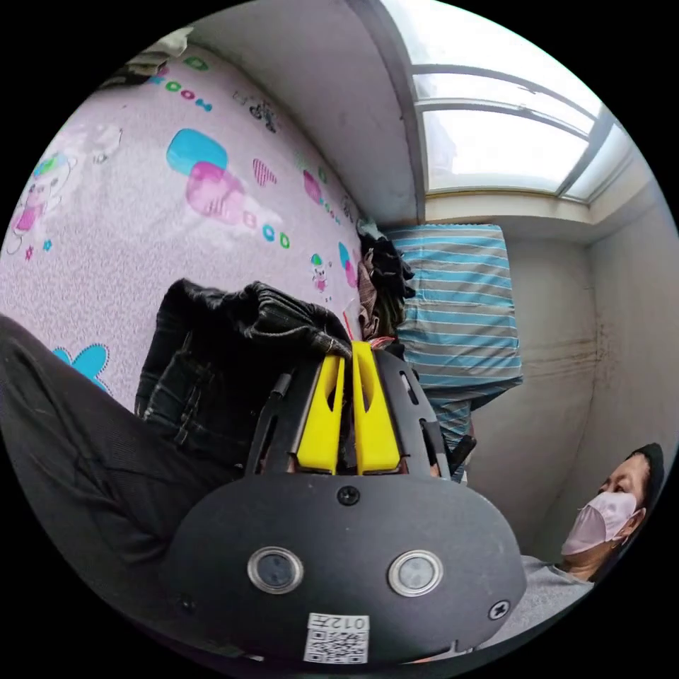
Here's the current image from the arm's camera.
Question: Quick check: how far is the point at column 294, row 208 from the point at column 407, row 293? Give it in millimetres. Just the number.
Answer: 855

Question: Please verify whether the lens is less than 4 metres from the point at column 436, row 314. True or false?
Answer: true

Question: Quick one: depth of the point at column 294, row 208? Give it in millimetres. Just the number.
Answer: 595

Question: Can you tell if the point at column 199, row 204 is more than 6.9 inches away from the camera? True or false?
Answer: true

